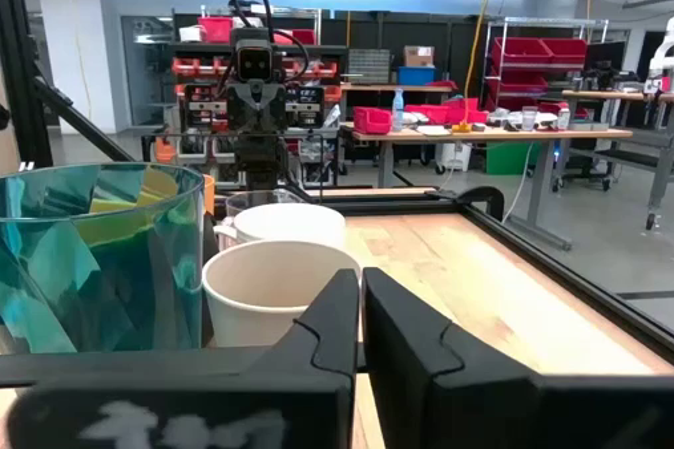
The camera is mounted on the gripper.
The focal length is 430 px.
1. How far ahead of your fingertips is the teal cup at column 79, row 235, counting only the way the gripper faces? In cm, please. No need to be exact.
about 4 cm
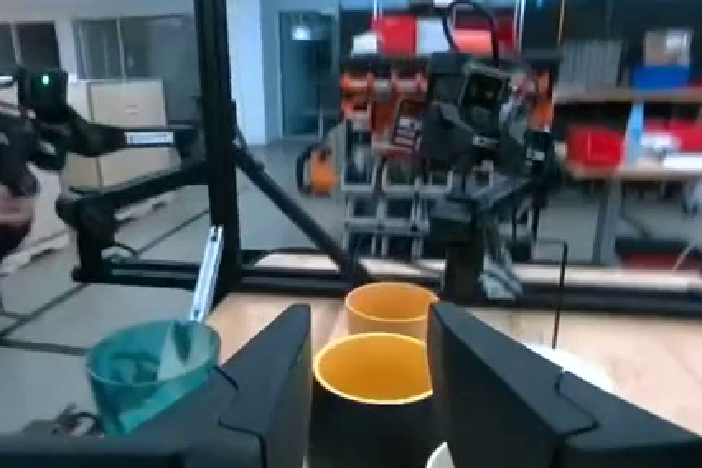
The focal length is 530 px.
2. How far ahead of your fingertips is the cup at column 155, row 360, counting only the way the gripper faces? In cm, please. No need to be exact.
about 23 cm
